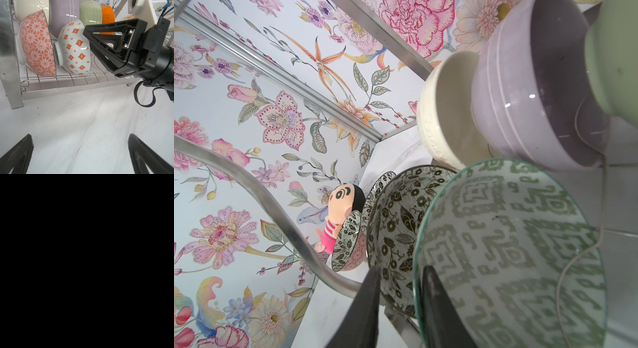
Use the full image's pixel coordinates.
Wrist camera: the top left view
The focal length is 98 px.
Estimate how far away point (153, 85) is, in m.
0.163
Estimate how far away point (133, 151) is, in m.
0.086
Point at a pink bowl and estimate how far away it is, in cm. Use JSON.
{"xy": [36, 45], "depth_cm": 14.5}
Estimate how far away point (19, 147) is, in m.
0.076
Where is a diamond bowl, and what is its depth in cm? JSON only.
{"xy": [75, 49], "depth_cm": 18.3}
